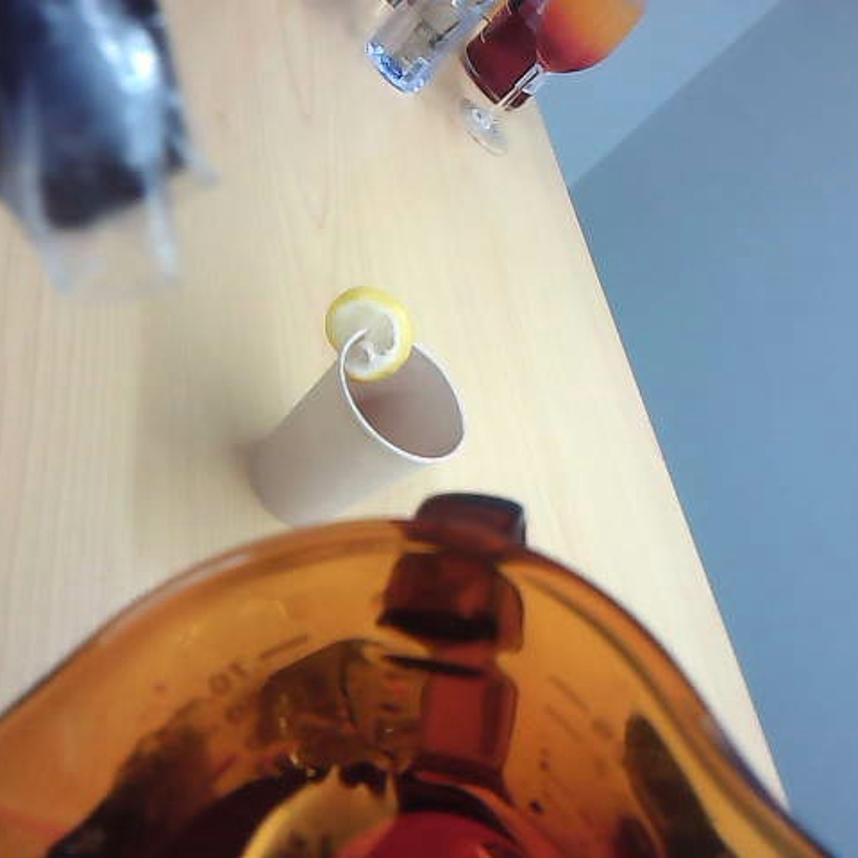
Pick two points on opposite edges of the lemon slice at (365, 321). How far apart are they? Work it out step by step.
Real span: about 4.3 cm
Edges: (346, 290), (394, 370)
Span in the image = sqrt((394 - 346)^2 + (370 - 290)^2) = 93 px
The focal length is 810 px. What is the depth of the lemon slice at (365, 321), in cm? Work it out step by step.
Distance from the camera = focal length * real span / span in the image = 810 * 4.3 / 93 = 37.5 cm
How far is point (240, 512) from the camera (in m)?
0.395
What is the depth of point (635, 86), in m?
2.360
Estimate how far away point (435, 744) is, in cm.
8.8
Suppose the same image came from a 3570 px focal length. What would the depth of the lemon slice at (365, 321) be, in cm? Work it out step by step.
Distance from the camera = focal length * real span / span in the image = 3570 * 4.3 / 93 = 165.1 cm
